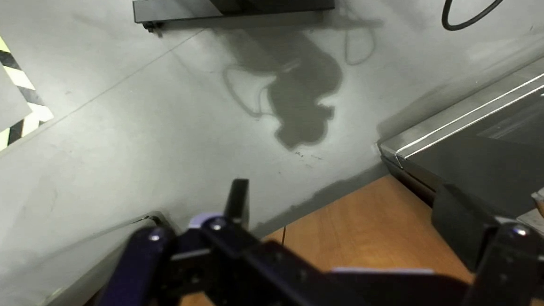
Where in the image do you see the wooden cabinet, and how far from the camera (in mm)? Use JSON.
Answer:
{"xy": [365, 229], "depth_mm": 762}

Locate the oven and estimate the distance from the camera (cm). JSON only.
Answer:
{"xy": [501, 135], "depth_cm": 58.8}

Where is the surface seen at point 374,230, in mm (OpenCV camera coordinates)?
(220, 167, 734)

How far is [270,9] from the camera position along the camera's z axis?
1008mm

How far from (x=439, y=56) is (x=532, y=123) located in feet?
1.802

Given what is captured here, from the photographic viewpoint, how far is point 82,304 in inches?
27.52

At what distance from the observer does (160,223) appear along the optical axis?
45.09 inches

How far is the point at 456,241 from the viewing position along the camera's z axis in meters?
0.140

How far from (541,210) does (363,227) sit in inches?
19.26

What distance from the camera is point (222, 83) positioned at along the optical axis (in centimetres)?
115.4

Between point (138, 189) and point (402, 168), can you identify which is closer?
point (402, 168)

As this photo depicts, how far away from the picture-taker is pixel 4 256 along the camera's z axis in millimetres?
1287

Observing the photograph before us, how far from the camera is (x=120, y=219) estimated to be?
1.241 meters

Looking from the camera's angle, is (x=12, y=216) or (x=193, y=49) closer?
(x=193, y=49)

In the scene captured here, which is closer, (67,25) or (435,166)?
(435,166)

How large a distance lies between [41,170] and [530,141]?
4.642 feet

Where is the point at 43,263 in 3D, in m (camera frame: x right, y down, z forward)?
(-0.834, 0.404, 1.276)

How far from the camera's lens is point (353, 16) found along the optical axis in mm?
1063

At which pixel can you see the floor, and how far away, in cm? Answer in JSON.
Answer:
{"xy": [148, 145], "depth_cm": 120.8}

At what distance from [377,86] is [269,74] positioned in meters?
0.348
